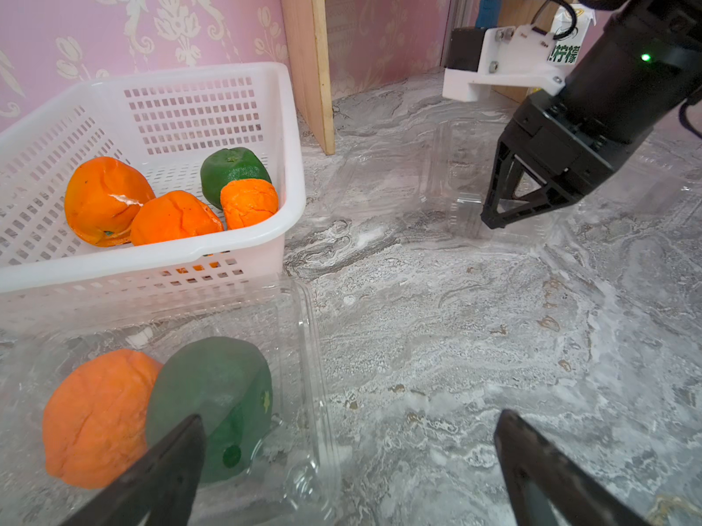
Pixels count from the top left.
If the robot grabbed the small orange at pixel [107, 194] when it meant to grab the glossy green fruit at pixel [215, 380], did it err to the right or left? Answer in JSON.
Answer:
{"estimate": "left"}
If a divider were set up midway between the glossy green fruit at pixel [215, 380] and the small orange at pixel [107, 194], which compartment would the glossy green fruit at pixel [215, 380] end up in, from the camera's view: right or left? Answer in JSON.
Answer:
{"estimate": "right"}
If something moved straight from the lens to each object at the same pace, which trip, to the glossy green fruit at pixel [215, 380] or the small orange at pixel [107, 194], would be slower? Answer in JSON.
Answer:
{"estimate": "the small orange"}
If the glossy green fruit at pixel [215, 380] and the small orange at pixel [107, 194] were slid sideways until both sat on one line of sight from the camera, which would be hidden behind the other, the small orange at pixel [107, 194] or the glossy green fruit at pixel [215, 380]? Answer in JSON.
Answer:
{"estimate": "the small orange"}
